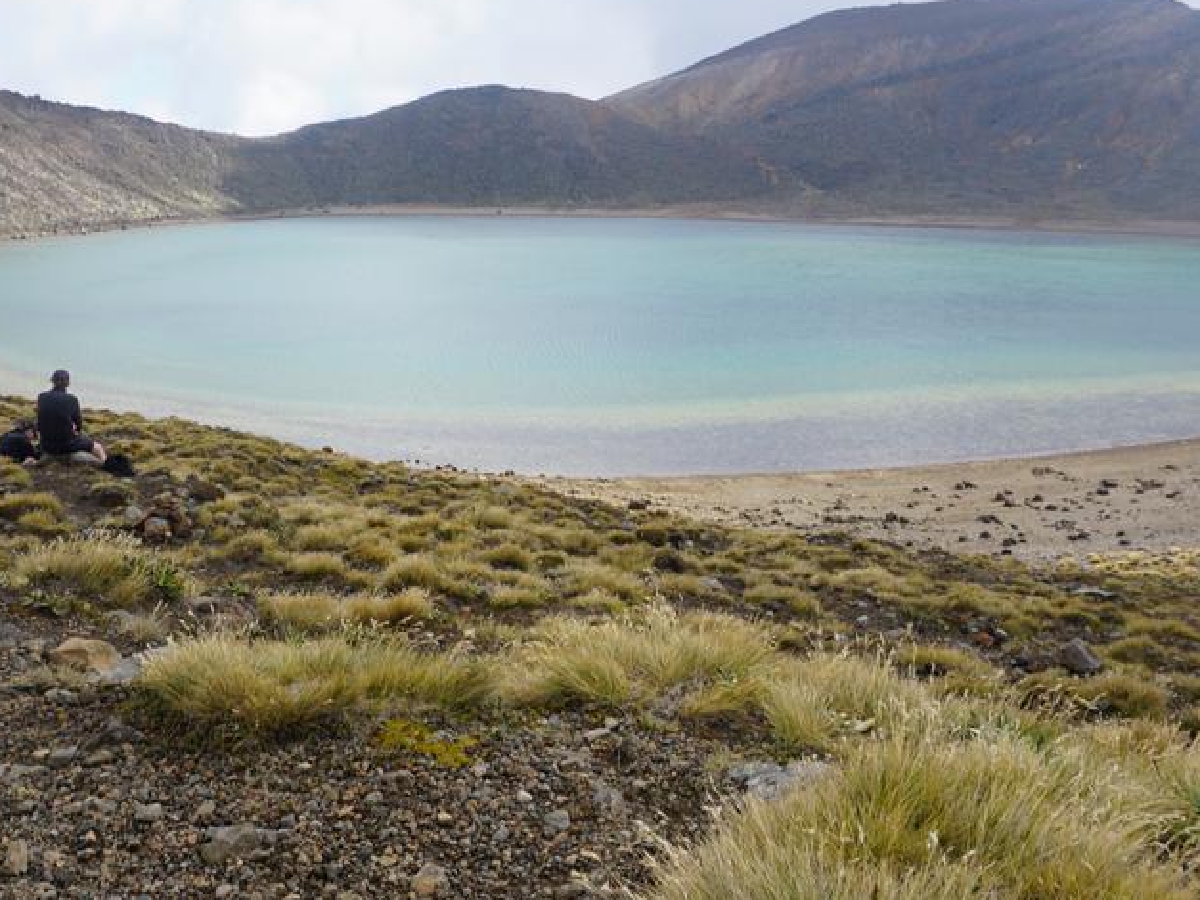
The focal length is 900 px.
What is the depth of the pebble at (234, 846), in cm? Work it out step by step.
Endpoints: (200, 848), (277, 836)
True size ≈ 26.0 cm
Size in the image = √((277 − 200)² + (848 − 836)²) = 78 px
Distance from the camera = focal length × true size ÷ size in the image = 900 × 26.0 ÷ 78 = 300.0 cm
